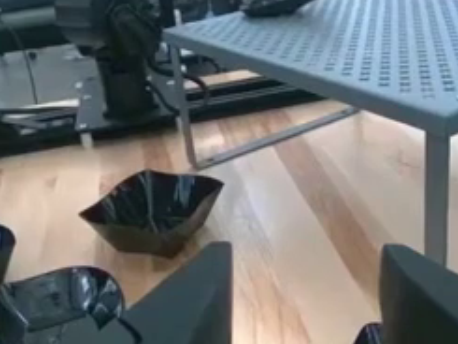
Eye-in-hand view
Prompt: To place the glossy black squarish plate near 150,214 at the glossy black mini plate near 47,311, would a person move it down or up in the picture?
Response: Down

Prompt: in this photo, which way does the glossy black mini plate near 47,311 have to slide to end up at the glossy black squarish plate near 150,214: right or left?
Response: Right

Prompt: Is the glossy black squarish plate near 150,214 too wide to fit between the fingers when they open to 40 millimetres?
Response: Yep

